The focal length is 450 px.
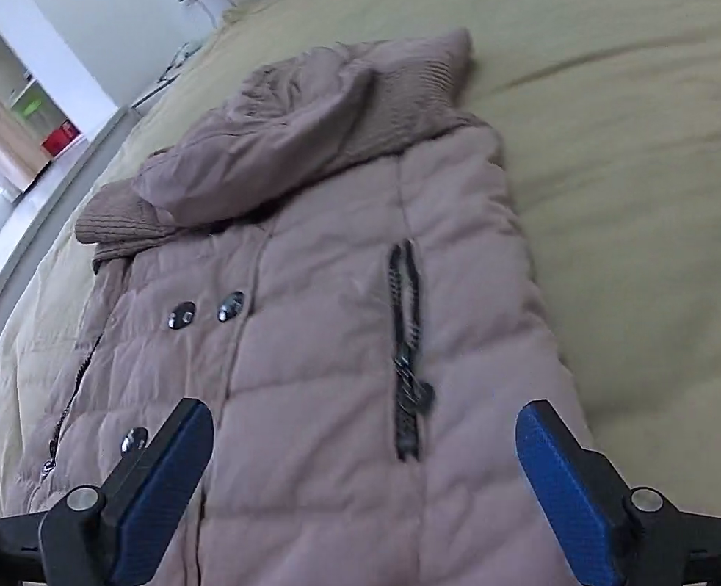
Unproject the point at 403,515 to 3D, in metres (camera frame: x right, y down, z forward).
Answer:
(0.017, 0.091, 0.170)

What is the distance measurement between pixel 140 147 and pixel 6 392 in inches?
22.52

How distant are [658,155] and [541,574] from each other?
0.24 meters

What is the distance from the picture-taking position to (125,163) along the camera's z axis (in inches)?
32.23

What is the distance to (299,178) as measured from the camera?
0.38 m

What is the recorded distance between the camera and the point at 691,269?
18.4 centimetres

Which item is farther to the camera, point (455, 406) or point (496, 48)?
point (496, 48)

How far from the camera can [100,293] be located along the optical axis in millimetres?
431

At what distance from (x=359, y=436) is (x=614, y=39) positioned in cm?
40.5

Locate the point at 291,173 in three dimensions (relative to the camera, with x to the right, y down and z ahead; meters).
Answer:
(-0.059, -0.101, 0.374)

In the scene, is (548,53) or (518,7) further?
(518,7)

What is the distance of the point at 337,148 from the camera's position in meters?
0.37

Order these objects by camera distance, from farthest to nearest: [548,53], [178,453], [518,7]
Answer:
[518,7] → [548,53] → [178,453]

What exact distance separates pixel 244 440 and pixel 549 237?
201 mm

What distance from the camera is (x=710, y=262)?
0.18 m

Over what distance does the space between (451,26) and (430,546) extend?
56.2 cm

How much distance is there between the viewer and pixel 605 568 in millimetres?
56

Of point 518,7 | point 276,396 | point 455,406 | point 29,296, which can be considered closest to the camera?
point 455,406

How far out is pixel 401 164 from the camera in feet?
1.05

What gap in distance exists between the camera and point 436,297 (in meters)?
0.24

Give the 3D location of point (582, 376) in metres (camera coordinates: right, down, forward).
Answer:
(0.101, 0.038, 0.187)

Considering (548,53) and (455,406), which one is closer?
(455,406)

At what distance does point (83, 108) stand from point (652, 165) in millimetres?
2399
